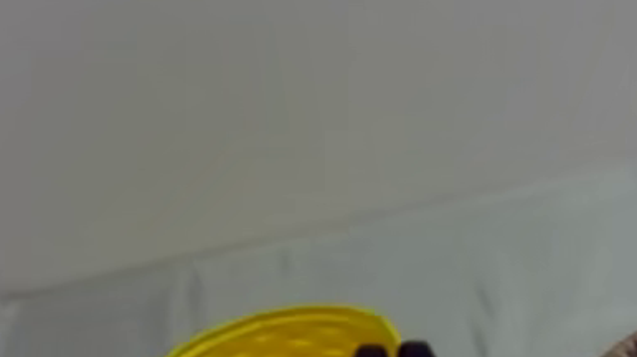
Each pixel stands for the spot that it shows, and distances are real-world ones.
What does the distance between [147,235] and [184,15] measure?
251mm

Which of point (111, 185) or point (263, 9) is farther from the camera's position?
point (111, 185)

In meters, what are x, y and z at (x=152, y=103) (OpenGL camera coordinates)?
(-0.161, 0.074, -0.602)

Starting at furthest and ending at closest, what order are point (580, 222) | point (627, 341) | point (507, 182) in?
point (507, 182)
point (580, 222)
point (627, 341)

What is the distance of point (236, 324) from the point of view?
477 millimetres

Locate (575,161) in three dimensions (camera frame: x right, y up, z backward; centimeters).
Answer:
(30.0, 2.4, -70.8)

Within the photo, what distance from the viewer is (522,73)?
0.639 metres

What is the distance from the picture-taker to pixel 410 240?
26.53 inches

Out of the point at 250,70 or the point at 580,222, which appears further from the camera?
the point at 580,222

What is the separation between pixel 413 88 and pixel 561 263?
0.235 metres

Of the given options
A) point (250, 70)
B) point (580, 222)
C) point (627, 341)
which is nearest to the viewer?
point (627, 341)

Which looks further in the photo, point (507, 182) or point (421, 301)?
point (507, 182)

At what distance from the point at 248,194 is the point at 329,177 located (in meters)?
0.087

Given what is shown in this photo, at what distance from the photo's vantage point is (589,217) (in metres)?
0.658

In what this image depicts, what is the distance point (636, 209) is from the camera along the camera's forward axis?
25.86 inches

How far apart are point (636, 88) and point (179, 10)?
0.501m

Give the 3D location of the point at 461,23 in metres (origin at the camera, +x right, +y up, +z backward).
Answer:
(0.137, 0.153, -0.602)

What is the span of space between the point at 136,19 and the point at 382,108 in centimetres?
25.8

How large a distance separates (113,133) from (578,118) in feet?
1.643

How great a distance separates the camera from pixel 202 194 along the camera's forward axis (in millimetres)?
666

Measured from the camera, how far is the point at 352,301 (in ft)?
2.045

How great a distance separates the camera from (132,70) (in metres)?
0.581

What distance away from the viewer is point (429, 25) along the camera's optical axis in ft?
1.967
